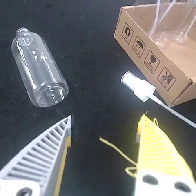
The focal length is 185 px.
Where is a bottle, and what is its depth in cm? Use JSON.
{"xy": [40, 69], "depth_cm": 20.3}
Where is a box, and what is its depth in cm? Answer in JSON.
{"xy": [148, 61], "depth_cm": 25.4}
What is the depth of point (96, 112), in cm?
22.2
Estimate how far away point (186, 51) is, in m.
0.320
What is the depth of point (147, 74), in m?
0.262
